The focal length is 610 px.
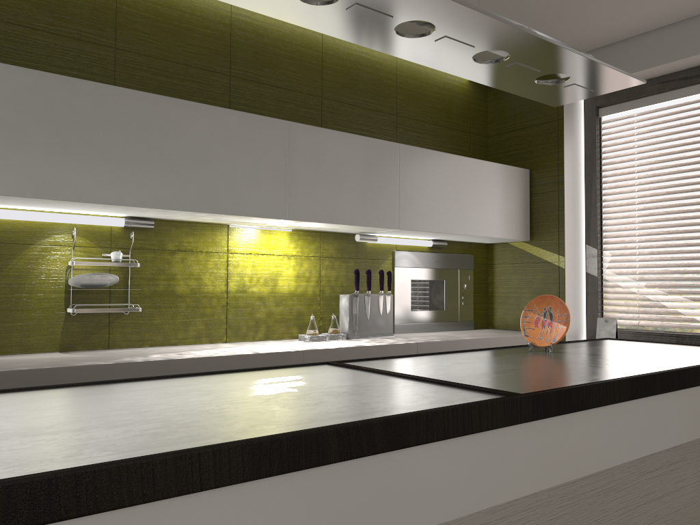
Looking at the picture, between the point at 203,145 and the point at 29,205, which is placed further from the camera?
the point at 203,145

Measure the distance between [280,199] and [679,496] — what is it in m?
1.83

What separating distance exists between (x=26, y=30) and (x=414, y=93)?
80.3 inches

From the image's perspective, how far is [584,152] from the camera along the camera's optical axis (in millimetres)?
3566

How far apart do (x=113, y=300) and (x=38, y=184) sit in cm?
62

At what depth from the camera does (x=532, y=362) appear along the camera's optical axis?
1.75 m

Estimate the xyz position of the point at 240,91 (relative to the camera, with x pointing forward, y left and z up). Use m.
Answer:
(2.86, 0.51, 0.81)

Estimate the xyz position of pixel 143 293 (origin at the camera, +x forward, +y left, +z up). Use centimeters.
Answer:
(255, 87, -13)

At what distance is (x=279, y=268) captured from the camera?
2.96 m

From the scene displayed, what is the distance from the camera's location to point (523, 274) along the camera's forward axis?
12.1ft

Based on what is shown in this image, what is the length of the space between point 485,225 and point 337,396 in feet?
7.84

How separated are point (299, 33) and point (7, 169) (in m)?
1.64

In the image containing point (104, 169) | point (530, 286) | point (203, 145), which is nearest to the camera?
point (104, 169)

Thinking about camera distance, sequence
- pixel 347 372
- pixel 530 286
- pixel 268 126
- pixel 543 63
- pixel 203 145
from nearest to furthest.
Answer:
pixel 347 372 → pixel 543 63 → pixel 203 145 → pixel 268 126 → pixel 530 286

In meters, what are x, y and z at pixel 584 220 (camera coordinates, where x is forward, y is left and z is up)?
(3.61, -1.39, 0.25)

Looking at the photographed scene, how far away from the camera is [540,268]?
3.60 meters

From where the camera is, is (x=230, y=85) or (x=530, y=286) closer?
(x=230, y=85)

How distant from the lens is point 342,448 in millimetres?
911

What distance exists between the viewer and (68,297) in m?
2.37

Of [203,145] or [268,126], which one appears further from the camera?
[268,126]

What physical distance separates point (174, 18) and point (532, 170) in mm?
2183

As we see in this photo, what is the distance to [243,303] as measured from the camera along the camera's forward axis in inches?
112

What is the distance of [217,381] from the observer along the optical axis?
136 cm
